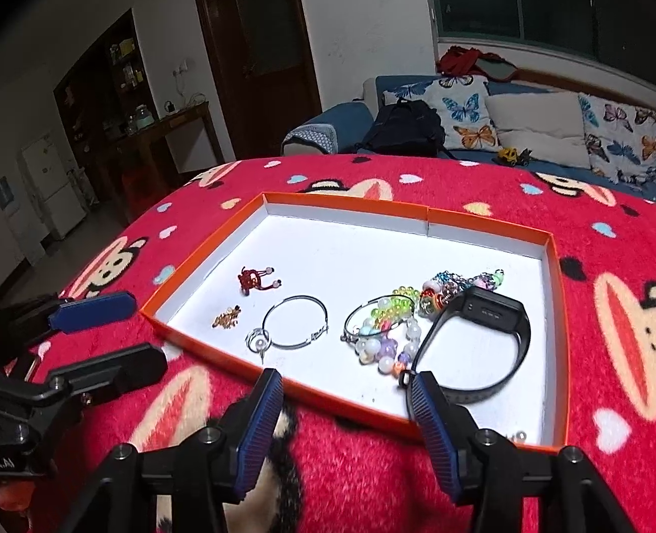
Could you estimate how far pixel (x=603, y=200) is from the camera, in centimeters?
approx. 28.8 centimeters
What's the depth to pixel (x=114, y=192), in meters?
approx. 2.196 meters
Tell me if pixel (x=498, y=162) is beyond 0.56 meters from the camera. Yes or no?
yes
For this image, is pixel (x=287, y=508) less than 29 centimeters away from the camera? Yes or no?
yes
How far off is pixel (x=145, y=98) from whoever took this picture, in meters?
approx. 2.339 meters
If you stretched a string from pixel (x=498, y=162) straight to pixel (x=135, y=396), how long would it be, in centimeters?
approx. 150.6 centimeters
